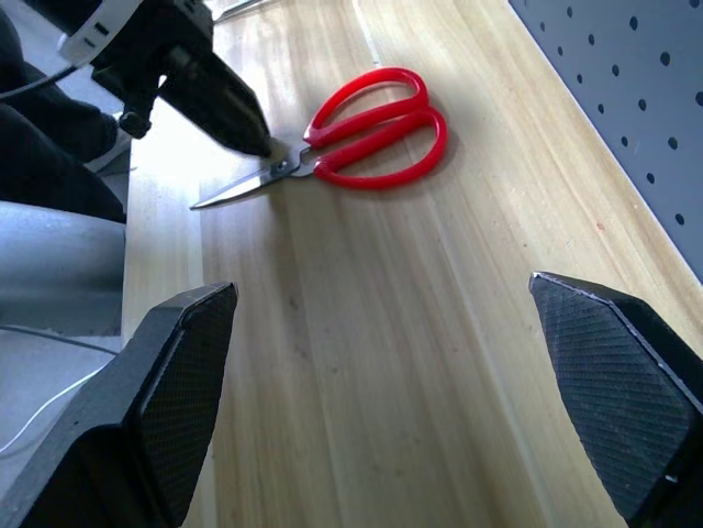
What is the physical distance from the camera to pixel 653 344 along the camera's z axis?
0.067 metres

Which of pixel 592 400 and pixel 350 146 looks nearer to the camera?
pixel 592 400

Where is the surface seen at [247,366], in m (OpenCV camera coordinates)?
(-0.049, 0.052, 0.216)

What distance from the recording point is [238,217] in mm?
259

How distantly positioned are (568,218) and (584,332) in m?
0.153

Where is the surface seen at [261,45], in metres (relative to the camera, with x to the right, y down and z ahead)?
(-0.063, -0.164, 0.328)

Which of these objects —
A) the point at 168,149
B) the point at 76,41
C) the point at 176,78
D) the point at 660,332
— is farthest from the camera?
the point at 168,149

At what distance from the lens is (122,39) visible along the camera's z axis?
20.4 centimetres

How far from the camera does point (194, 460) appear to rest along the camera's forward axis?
0.246 ft

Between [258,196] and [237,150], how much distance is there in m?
0.035

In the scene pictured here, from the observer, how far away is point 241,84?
25.8 cm

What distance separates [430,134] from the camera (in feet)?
0.847

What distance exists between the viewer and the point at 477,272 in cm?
21.3

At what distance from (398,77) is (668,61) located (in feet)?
0.469

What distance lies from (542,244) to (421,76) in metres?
0.139

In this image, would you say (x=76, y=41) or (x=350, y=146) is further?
(x=350, y=146)

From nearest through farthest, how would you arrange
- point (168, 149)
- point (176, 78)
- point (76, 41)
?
point (76, 41), point (176, 78), point (168, 149)

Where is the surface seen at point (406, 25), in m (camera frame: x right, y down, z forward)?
(0.044, -0.167, 0.305)

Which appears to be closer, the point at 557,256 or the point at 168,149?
the point at 557,256

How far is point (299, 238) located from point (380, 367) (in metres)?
0.086

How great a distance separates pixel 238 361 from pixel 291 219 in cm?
8.4

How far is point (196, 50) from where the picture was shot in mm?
226

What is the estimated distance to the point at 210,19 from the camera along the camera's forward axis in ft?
0.780
